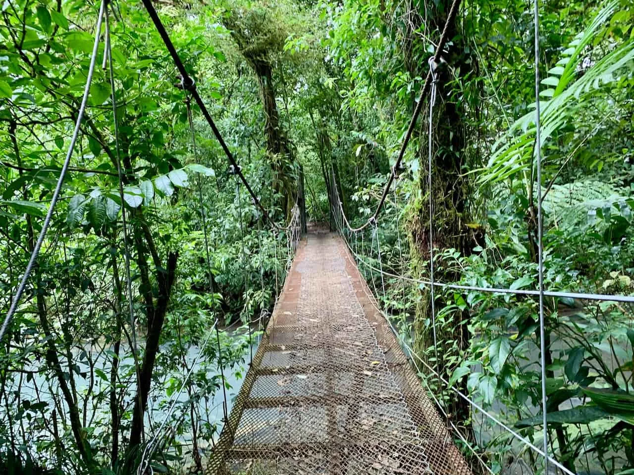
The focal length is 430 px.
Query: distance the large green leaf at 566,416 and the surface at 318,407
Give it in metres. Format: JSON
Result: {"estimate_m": 1.35}
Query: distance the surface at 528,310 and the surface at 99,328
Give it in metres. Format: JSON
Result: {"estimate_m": 2.41}
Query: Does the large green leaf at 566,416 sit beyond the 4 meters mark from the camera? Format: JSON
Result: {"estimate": false}
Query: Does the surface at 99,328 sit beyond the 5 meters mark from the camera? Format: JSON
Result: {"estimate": false}
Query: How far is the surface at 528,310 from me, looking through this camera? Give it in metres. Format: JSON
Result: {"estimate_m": 2.06}
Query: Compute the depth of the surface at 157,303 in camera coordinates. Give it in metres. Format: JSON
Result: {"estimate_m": 2.82}
